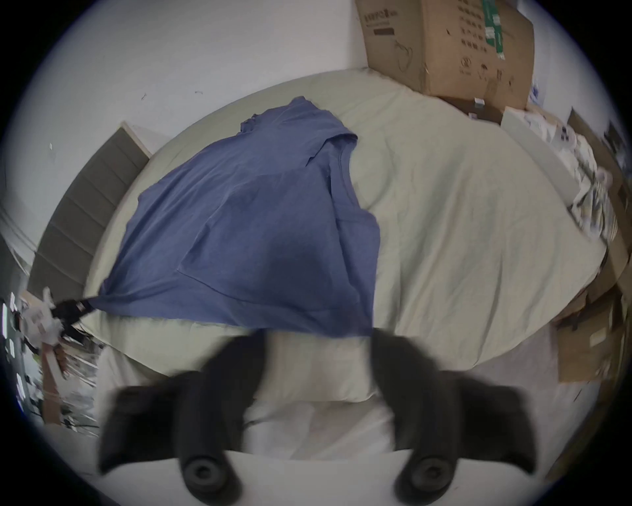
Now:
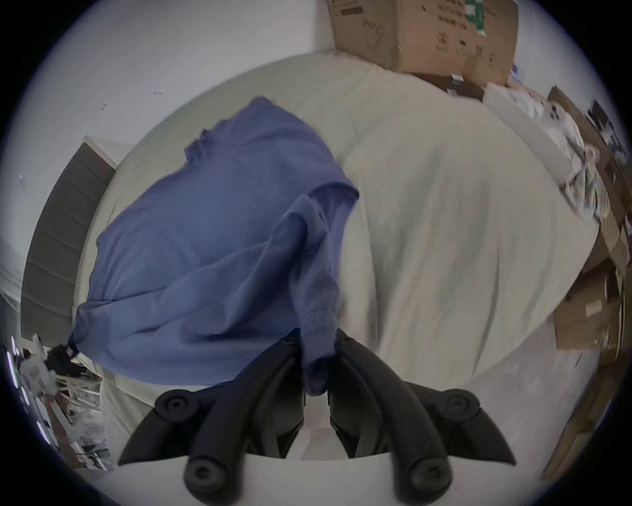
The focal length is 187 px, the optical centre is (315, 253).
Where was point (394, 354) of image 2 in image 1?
[411, 328]
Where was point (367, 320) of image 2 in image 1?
[391, 296]
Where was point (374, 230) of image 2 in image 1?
[400, 225]
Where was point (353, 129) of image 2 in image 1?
[386, 142]
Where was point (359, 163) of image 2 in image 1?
[390, 171]
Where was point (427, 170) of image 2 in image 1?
[447, 181]
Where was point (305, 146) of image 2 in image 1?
[344, 152]
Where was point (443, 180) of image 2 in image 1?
[460, 190]
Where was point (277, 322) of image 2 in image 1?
[313, 291]
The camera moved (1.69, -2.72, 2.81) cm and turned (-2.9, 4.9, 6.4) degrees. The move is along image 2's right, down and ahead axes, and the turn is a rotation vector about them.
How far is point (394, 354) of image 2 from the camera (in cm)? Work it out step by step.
In image 1: (411, 328)
Lens distortion: too large to triangulate
Depth ≈ 11.8 cm
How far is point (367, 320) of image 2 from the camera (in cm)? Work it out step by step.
In image 1: (391, 296)
Lens distortion: small
Without the rotation = (391, 296) rotated by (2.9, -4.9, -6.4) degrees = (376, 278)
Disparity in y = 278 − 320 = -42 px
Pixels from centre = 278 − 253 = 25 px
Depth = (focal length × move down − pixels from centre × move ahead) / disparity = (187 × (-2.72) − 25 × 2.81) / (-42) = (-508.64 − 70.25) / (-42) = -578.89 / (-42) = 13.8 cm
